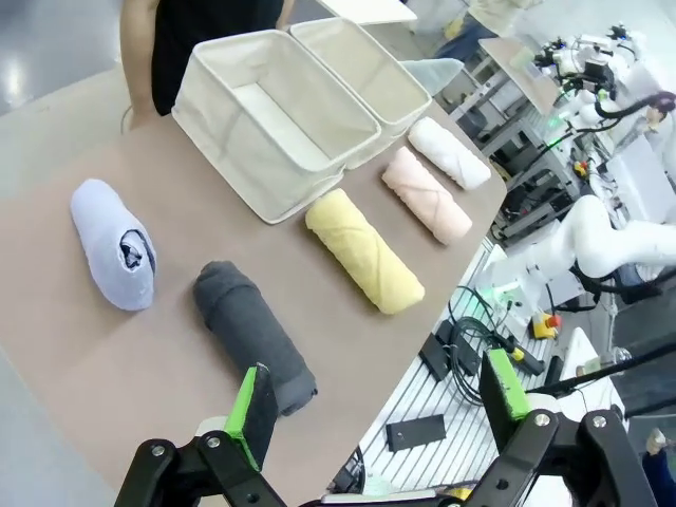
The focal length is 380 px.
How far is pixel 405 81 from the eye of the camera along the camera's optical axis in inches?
30.30

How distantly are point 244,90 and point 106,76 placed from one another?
138.2 cm

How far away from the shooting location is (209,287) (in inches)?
17.27

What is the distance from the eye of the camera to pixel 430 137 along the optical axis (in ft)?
2.788

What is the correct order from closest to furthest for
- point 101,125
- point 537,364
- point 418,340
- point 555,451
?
point 555,451 → point 418,340 → point 537,364 → point 101,125

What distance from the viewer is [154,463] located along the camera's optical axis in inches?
3.38

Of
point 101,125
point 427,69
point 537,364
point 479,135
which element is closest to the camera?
point 427,69

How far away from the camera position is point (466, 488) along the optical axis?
0.668 metres

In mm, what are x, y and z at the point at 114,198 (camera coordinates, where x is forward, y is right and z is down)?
(421, -278, -74)

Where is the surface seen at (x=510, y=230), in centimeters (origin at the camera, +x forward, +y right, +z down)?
(253.5, 124.0, -18.8)

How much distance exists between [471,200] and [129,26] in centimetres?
88.2

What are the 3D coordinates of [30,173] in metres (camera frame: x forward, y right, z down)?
(1.154, -1.225, -0.334)

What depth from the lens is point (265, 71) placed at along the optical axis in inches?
26.98

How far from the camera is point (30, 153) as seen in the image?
1179mm

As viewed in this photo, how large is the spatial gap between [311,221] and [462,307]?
565 mm

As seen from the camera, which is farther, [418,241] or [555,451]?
[418,241]

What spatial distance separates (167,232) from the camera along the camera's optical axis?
50.1cm

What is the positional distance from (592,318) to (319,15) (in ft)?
9.295

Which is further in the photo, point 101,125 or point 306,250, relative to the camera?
point 101,125

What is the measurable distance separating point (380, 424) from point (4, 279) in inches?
27.35

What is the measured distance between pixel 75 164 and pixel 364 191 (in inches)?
20.46

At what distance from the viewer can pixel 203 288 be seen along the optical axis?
0.441 m

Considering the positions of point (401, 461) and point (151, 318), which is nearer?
point (151, 318)
